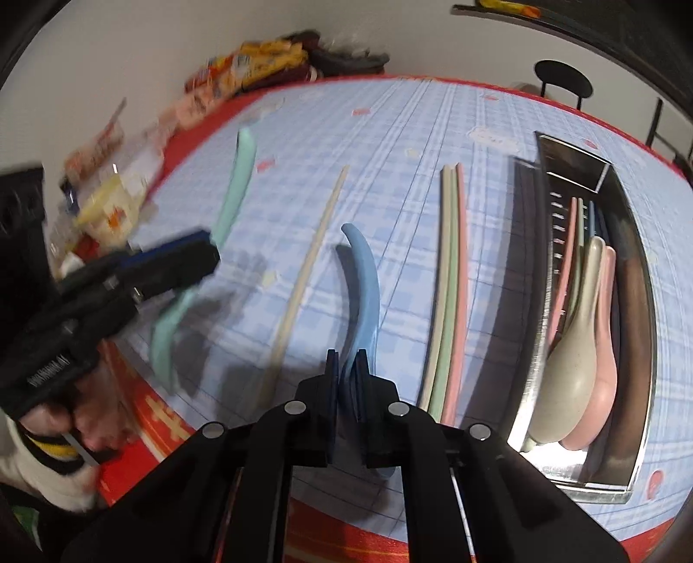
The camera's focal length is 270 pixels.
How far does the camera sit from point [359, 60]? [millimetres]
730 mm
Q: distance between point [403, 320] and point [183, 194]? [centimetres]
35.0 cm
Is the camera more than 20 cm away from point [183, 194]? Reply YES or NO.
YES
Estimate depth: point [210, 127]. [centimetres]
47.4 cm
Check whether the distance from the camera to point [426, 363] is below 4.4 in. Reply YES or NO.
NO
